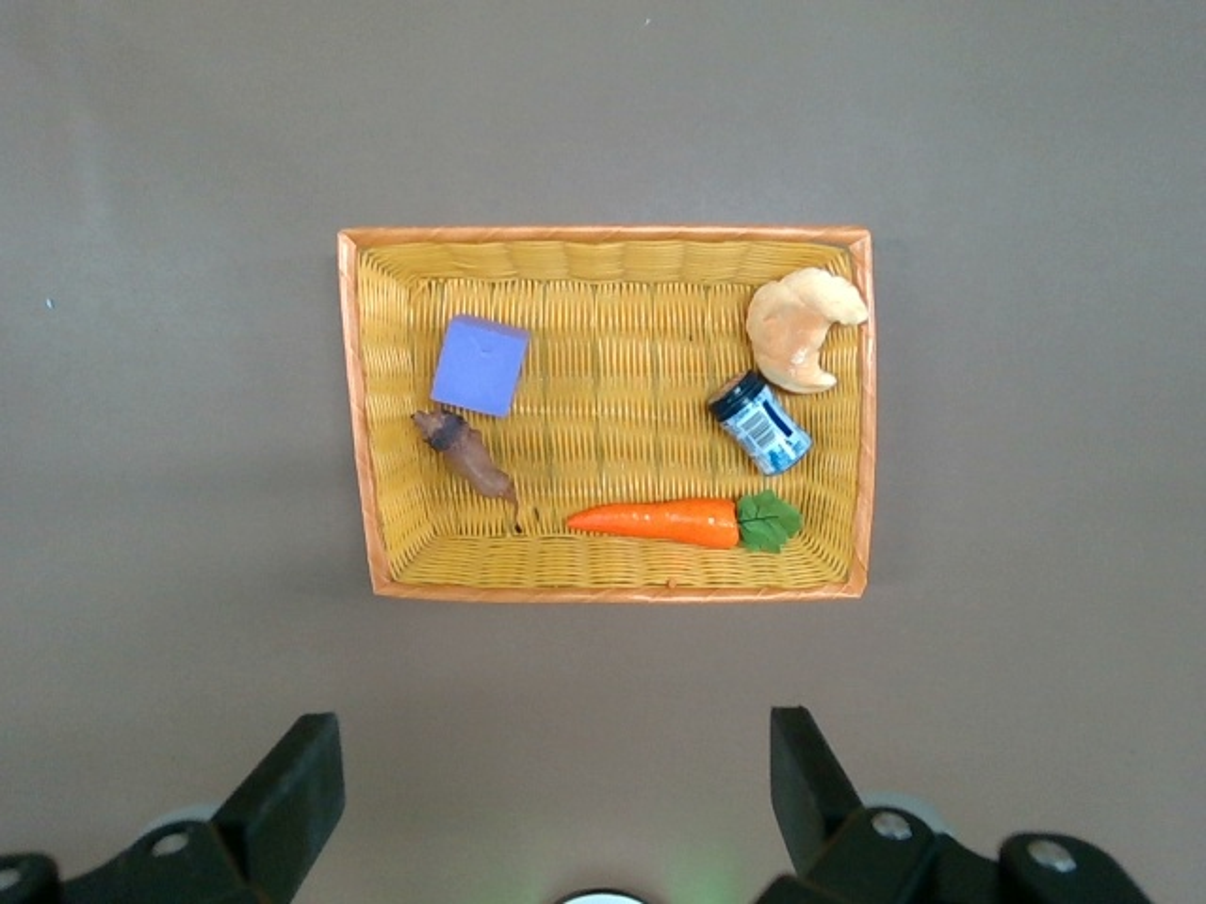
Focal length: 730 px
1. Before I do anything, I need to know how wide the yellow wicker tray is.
Roughly 0.394 m.
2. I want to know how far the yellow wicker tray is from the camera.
Roughly 0.549 m.
